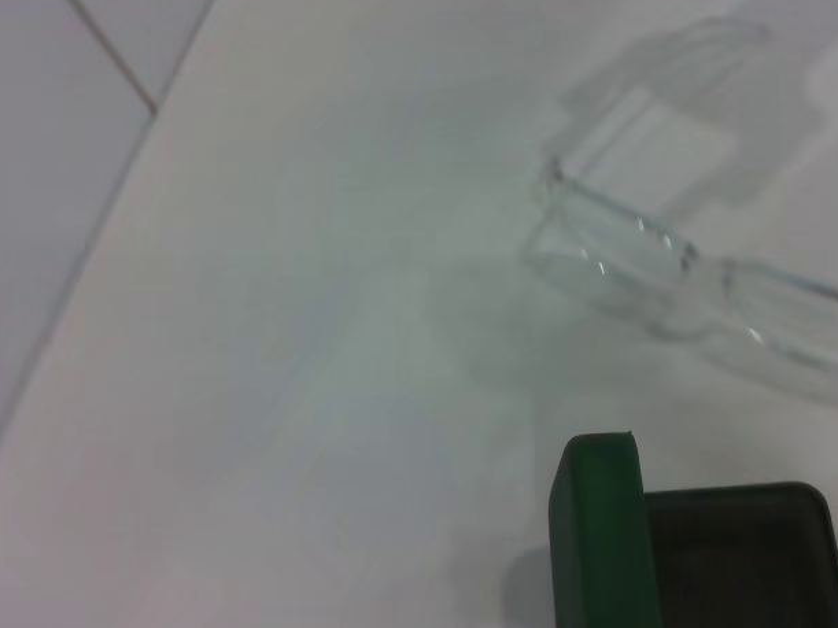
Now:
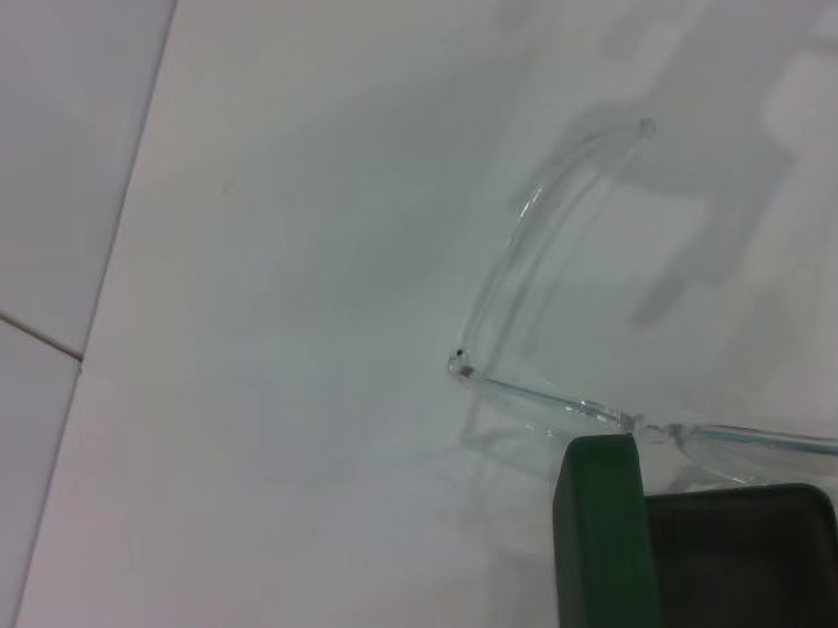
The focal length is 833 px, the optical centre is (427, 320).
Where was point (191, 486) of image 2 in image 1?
[250, 244]
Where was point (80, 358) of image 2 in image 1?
[153, 109]
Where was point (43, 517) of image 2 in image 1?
[96, 242]
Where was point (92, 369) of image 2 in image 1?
[167, 126]
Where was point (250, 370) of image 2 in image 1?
[326, 160]
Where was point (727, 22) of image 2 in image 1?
out of view
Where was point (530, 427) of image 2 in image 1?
[584, 258]
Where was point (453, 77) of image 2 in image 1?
out of view
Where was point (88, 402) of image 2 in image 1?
[158, 154]
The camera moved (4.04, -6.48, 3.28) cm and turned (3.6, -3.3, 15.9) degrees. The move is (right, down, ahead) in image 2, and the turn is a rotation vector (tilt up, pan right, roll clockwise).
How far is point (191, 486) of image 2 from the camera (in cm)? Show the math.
In image 1: (250, 244)
Lens distortion: small
Without the rotation = (250, 244) rotated by (-3.6, 3.3, -15.9) degrees = (293, 341)
Disparity in y = 341 - 486 = -145 px
Pixels from centre = 341 - 320 = 21 px
Depth = (focal length * move down - pixels from centre * move ahead) / disparity = (833 * (-6.48) - 21 * 3.28) / (-145) = (-5397.84 - 68.88) / (-145) = -5466.72 / (-145) = 37.7 cm
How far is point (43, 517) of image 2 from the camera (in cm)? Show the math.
In image 1: (96, 242)
Lens distortion: small
Without the rotation = (96, 242) rotated by (-3.6, 3.3, -15.9) degrees = (149, 380)
Disparity in y = 380 - 517 = -137 px
Pixels from centre = 380 - 320 = 60 px
Depth = (focal length * move down - pixels from centre * move ahead) / disparity = (833 * (-6.48) - 60 * 3.28) / (-137) = (-5397.84 - 196.8) / (-137) = -5594.64 / (-137) = 40.8 cm
